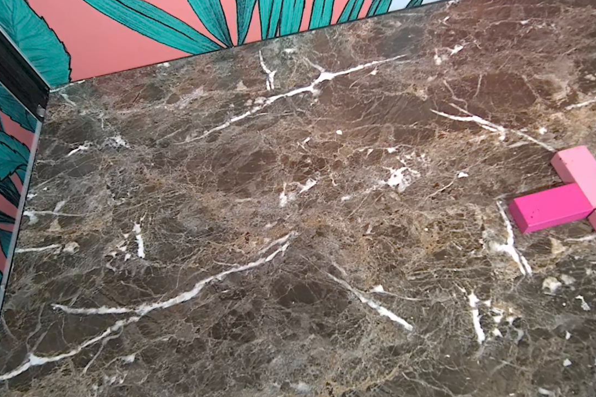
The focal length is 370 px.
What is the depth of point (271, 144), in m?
0.41
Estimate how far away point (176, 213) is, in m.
0.38
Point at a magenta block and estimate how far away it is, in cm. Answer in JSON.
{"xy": [553, 207], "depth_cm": 32.7}
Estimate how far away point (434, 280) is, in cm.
32.2
